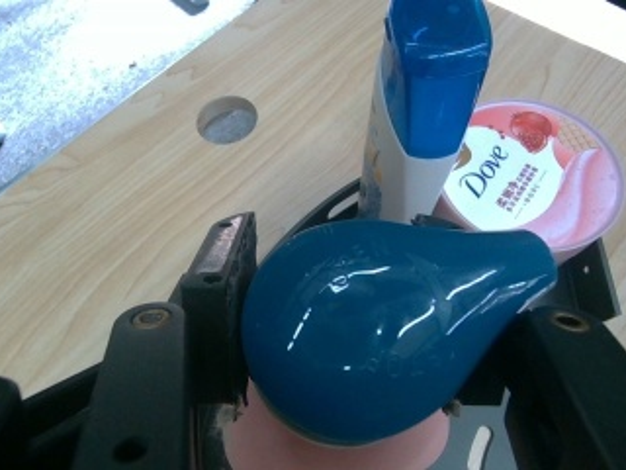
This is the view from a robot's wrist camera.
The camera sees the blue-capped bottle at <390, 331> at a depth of 73 millimetres.
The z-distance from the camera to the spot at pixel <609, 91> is 338 millimetres.
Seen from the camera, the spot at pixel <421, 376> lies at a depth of 74 millimetres.
